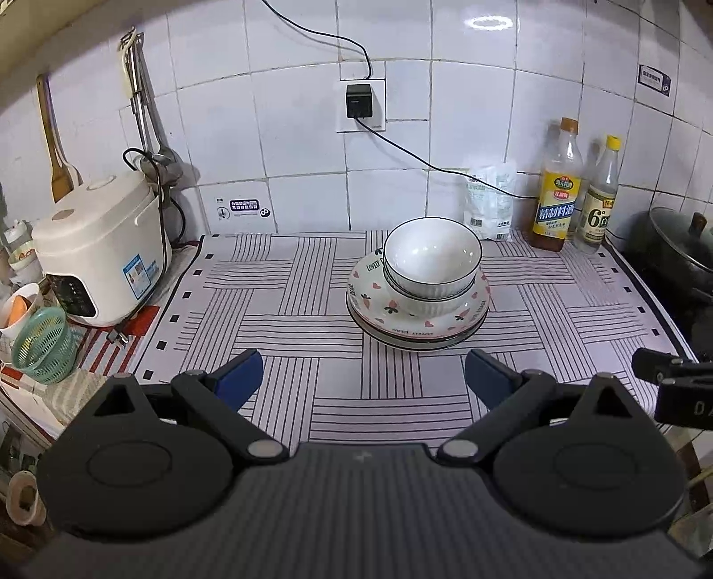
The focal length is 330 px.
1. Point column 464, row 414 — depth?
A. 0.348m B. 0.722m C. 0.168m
A
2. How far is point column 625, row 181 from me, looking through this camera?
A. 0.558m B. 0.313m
A
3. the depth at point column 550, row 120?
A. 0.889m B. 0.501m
B
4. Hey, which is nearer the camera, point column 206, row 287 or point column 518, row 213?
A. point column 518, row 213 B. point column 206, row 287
B
